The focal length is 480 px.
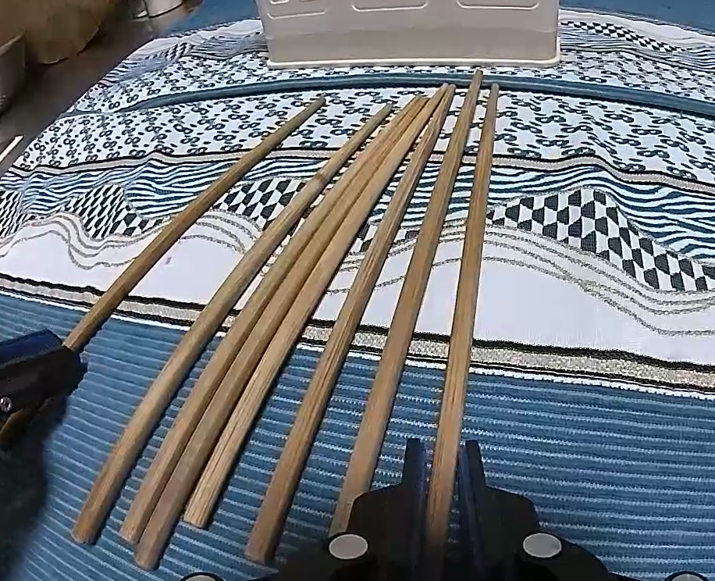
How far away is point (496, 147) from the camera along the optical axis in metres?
0.206

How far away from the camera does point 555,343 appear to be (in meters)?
0.139

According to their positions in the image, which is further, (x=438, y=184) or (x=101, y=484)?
(x=438, y=184)

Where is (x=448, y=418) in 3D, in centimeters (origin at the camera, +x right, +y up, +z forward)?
(2.5, -3.6, 13.0)

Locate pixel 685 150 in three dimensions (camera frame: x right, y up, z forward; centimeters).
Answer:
(15.2, 7.2, 18.4)

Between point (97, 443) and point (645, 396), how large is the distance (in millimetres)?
186

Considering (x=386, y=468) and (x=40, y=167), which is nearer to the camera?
(x=386, y=468)

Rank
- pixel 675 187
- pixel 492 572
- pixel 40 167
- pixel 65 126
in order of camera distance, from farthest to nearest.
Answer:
pixel 65 126 > pixel 40 167 > pixel 675 187 > pixel 492 572

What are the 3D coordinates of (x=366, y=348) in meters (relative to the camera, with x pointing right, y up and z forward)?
(0.003, -0.018, 0.153)

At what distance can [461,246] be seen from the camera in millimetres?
172

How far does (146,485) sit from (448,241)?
13.4cm

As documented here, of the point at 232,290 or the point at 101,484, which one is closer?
the point at 101,484

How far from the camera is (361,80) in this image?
26.3 centimetres

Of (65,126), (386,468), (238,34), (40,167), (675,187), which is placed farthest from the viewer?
(238,34)

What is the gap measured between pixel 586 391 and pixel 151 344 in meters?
0.155

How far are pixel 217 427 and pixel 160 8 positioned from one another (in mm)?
773

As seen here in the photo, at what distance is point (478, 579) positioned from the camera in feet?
0.223

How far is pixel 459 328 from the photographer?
0.149 metres

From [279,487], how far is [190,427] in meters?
0.038

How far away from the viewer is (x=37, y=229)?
0.255 metres

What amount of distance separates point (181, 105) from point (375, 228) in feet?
0.671

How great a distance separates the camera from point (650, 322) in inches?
5.35

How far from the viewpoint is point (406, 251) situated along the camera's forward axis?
17.5cm
